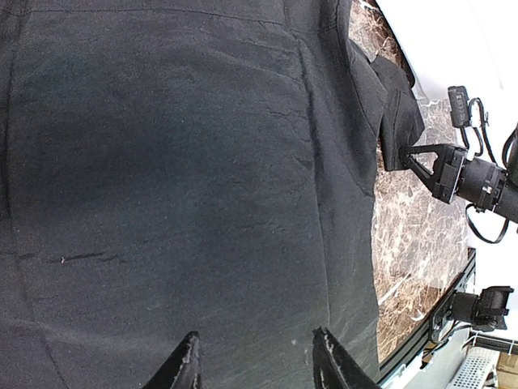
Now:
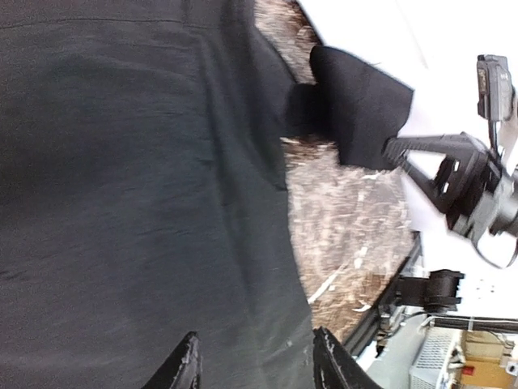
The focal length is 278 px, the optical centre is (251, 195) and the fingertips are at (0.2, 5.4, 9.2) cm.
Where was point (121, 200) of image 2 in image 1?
[228, 193]
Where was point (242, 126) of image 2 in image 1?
[338, 131]
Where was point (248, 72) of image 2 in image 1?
[344, 80]
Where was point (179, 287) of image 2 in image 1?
[271, 280]
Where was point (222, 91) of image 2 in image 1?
[321, 96]
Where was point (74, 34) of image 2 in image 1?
[185, 25]
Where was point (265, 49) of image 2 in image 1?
[359, 59]
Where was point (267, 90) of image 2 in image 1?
[364, 99]
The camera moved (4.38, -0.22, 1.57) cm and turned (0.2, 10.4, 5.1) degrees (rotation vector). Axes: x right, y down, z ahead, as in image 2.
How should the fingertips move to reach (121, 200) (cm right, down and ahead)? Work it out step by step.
Same point in image 1: (228, 193)
Lens distortion: too large to triangulate
Depth ≈ 20.4 cm
Right of the camera ≈ -10.3 cm
Down from the camera ≈ 0.4 cm
From the fingertips = (right, down, depth) − fingertips = (-10.3, 0.4, 20.4) − (0.2, 5.4, 9.2) = (-10.5, -5.0, 11.2) cm
If I closed now, would that point be between the fingertips? no
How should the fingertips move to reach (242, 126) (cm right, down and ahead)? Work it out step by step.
Same point in image 1: (338, 131)
Lens distortion: too large to triangulate
Depth ≈ 28.1 cm
Right of the camera ≈ -1.0 cm
Down from the camera ≈ -7.1 cm
From the fingertips = (right, down, depth) − fingertips = (-1.0, -7.1, 28.1) − (0.2, 5.4, 9.2) = (-1.2, -12.5, 18.9) cm
If I closed now, would that point be between the fingertips? no
